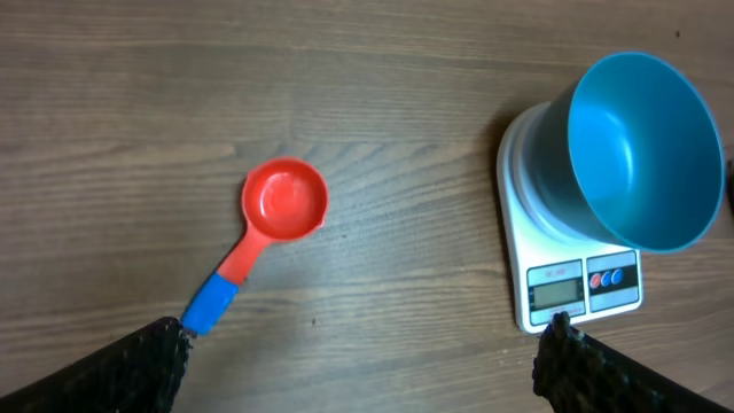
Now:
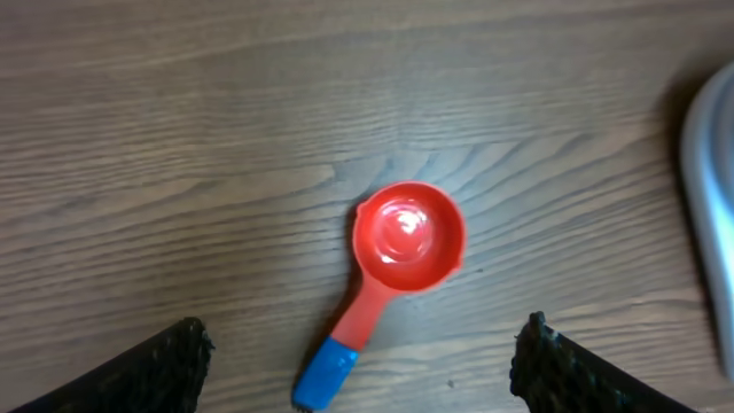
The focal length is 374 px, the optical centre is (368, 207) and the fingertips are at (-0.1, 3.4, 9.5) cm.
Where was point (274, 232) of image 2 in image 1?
[181, 191]
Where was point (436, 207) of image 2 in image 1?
[308, 179]
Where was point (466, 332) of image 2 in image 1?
[330, 282]
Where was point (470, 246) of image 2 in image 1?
[338, 216]
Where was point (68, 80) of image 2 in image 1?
[7, 46]
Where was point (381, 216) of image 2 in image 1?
[265, 181]
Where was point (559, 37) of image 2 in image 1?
[420, 73]
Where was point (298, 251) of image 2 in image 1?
[199, 208]
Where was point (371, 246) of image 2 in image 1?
[254, 203]
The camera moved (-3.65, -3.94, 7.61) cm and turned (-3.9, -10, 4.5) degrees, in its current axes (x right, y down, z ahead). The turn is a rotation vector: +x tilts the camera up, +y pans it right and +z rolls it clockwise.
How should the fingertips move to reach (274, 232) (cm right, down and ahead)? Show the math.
Match in image 1: (181, 191)
Lens distortion: small
With the camera's turn undone = (181, 191) rotated by (3.9, 10, -4.5) degrees = (255, 179)
Parallax in y = 179 - 232 = -53 px
Pixels from centre = 179 - 207 = -28 px
Depth = (focal length × move down - pixels from centre × move ahead) / parallax = (374 × (-3.94) - (-28) × 7.61) / (-53) = (-1473.56 - (-213.08)) / (-53) = -1260.48 / (-53) = 23.8 cm
Right of the camera = (x - centre x) × depth / focal length = (274 - 368) × 23.8 / 374 = -6.0 cm
Down from the camera = (y - centre y) × depth / focal length = (232 - 207) × 23.8 / 374 = 1.6 cm
From the fingertips = (right, down, depth) - fingertips = (-6.0, 1.6, 23.8) - (-0.1, 3.4, 9.5) = (-5.9, -1.8, 14.3) cm
Between the fingers? no
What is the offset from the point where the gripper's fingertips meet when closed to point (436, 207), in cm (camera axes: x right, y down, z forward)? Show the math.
Match in image 1: (308, 179)
Lens distortion: small
With the camera's turn undone = (308, 179) rotated by (3.9, 10, -4.5) degrees = (371, 156)
Parallax in x = 371 - 436 = -65 px
Pixels from centre = 371 - 368 = 3 px
Depth = (focal length × move right - pixels from centre × move ahead) / parallax = (374 × (-3.65) - 3 × 7.61) / (-65) = (-1365.1 - 22.83) / (-65) = -1387.93 / (-65) = 21.4 cm
Right of the camera = (x - centre x) × depth / focal length = (436 - 368) × 21.4 / 374 = 3.9 cm
Down from the camera = (y - centre y) × depth / focal length = (207 - 207) × 21.4 / 374 = 0.0 cm
From the fingertips = (right, down, depth) - fingertips = (3.9, 0.0, 21.4) - (-0.1, 3.4, 9.5) = (4.0, -3.4, 11.9) cm
Between the fingers? no
